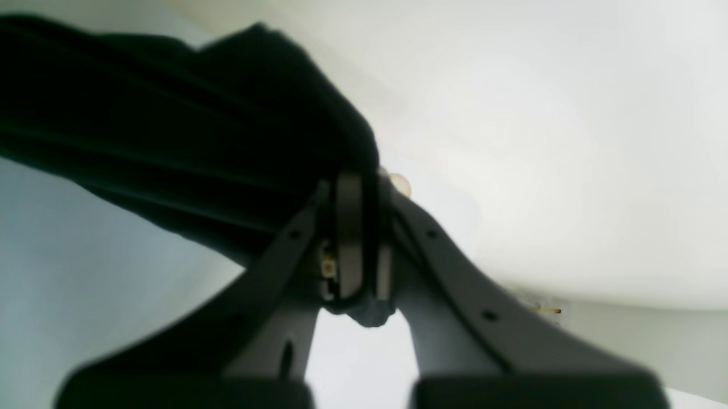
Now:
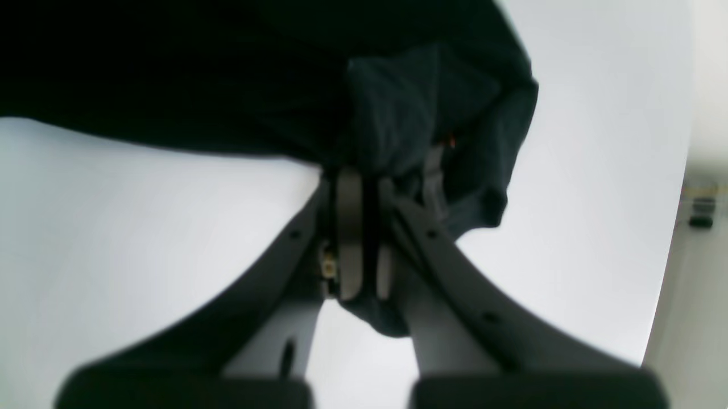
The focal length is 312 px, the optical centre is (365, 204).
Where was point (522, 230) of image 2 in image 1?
[353, 386]
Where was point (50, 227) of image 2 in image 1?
[20, 390]
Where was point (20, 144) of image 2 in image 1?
[11, 327]
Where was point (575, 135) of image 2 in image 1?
[391, 324]
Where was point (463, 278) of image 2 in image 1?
on the gripper
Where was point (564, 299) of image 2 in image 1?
out of view
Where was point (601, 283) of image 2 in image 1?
out of view
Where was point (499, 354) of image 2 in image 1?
on the gripper
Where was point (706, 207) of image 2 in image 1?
hidden
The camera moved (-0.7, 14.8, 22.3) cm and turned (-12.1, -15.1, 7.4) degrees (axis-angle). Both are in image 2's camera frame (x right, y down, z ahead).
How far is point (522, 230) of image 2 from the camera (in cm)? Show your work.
In image 1: (353, 386)
Lens distortion: small
Without the rotation = (353, 386) rotated by (12.1, 15.1, -7.4) degrees = (452, 305)
Shift in y = 305 - 230 = 75 px
Pixels from centre = 305 - 204 = 101 px
Depth = (focal length × move down - pixels from centre × move ahead) / shift = (312 × 14.8 - 101 × 22.3) / 75 = (4617.6 - 2252.3) / 75 = 2365.3 / 75 = 31.5 cm
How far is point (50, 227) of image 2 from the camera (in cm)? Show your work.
In image 1: (20, 390)
Lens distortion: too large to triangulate
Depth ≈ 24.6 cm
